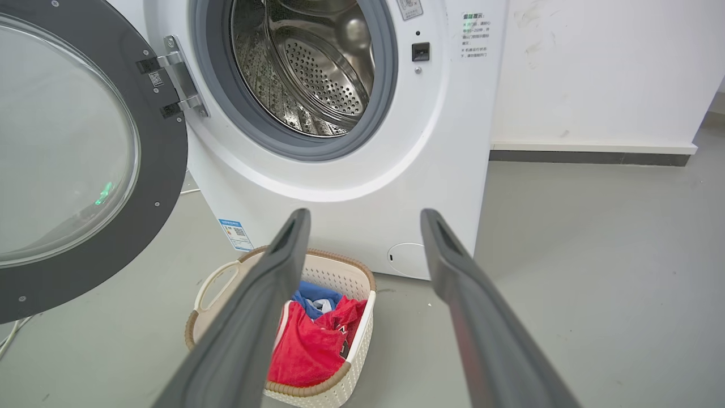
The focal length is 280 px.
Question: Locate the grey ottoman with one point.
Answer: not in the image

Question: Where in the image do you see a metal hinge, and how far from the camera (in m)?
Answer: (180, 85), 0.49m

